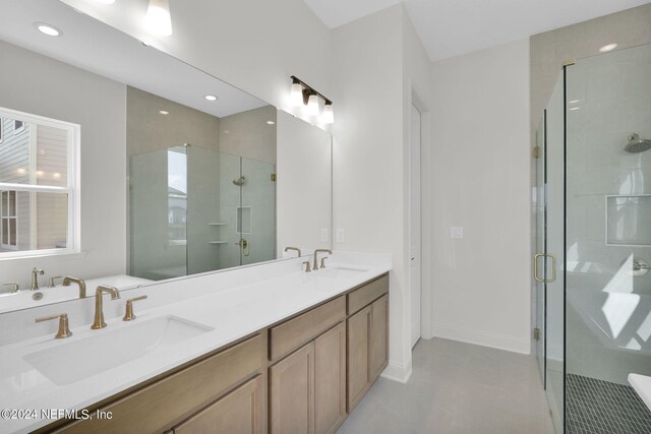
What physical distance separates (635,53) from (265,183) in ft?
7.93

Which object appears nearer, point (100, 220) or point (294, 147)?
point (100, 220)

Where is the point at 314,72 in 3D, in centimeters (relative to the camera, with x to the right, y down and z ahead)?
(-9, -119, 250)

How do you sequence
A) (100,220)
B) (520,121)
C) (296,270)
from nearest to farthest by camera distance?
1. (100,220)
2. (296,270)
3. (520,121)

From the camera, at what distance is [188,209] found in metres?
1.51

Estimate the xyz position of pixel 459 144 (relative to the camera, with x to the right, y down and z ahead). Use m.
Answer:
(1.37, -0.74, 3.12)

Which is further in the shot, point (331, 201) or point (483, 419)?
point (331, 201)

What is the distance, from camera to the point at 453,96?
124 inches

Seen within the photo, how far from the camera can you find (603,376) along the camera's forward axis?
1.72 m

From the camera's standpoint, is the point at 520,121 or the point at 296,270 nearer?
the point at 296,270

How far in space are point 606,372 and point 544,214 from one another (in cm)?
109

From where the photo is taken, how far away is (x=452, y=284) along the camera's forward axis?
10.4 ft

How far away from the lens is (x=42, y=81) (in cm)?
102

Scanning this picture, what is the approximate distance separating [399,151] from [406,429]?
72.7 inches

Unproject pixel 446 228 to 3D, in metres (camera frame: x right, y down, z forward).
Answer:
(1.27, 0.12, 3.20)

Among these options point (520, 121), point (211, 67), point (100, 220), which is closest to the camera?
point (100, 220)

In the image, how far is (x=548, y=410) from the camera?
6.55 ft

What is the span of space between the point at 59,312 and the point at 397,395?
6.65 ft

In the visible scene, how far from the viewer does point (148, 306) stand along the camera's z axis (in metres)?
1.30

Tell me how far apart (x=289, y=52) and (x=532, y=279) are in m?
2.86

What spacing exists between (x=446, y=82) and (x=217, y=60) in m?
2.47

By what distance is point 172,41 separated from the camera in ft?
4.69

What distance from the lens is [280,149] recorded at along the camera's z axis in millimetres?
2137
